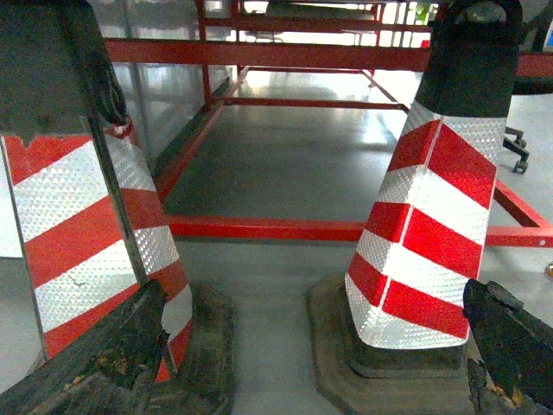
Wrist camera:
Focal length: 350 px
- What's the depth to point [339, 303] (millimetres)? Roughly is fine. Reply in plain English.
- Approximately 816 mm.
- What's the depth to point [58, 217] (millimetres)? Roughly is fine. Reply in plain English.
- Approximately 425 mm.
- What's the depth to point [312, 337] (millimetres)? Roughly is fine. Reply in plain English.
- Approximately 748 mm.
